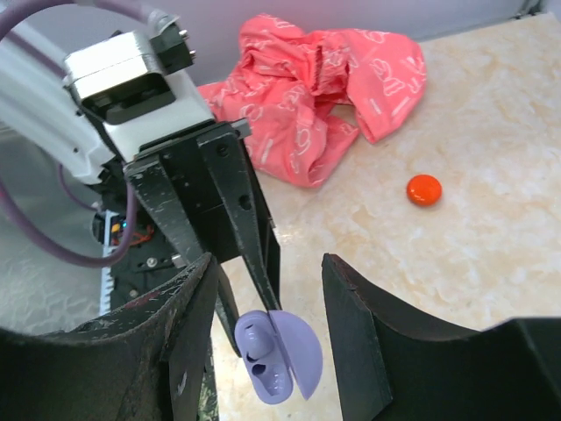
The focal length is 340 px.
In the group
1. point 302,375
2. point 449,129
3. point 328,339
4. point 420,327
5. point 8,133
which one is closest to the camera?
point 420,327

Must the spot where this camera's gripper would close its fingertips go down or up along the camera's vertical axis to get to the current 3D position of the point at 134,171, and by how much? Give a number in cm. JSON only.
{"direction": "up", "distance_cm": 4.3}

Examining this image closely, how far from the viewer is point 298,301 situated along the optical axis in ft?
1.524

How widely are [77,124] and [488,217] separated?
524 mm

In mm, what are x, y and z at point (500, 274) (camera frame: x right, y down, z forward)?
(290, 80, 447)

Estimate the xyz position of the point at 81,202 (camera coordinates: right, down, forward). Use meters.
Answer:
(-0.325, -0.018, 0.559)

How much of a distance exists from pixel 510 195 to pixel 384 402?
531 millimetres

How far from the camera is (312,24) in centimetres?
63.8

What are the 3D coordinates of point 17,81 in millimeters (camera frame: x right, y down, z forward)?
(-217, -109, 280)

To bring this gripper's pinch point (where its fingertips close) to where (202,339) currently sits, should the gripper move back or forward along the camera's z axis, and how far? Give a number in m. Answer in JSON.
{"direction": "back", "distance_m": 0.033}

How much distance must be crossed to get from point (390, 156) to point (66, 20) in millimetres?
573

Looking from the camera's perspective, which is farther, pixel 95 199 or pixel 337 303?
pixel 95 199

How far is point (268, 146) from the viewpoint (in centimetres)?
51.5

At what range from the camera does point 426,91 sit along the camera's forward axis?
1.948 ft

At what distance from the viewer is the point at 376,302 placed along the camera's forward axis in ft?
0.300

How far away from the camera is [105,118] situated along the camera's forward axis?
0.179 metres

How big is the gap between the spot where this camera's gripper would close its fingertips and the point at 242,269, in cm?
35.5

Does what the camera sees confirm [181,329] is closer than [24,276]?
Yes

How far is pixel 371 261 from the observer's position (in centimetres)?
47.6

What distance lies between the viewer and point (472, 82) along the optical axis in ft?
1.938

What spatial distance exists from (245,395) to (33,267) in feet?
1.269

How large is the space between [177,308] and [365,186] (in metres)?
0.470

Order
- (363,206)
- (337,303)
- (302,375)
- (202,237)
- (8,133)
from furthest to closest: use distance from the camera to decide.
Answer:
(8,133), (363,206), (202,237), (302,375), (337,303)

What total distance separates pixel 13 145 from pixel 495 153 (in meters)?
0.860

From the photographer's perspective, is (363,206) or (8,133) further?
(8,133)

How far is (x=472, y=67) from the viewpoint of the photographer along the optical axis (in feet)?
1.988

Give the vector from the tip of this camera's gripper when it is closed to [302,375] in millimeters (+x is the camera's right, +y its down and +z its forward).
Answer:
(14, 52, 2)
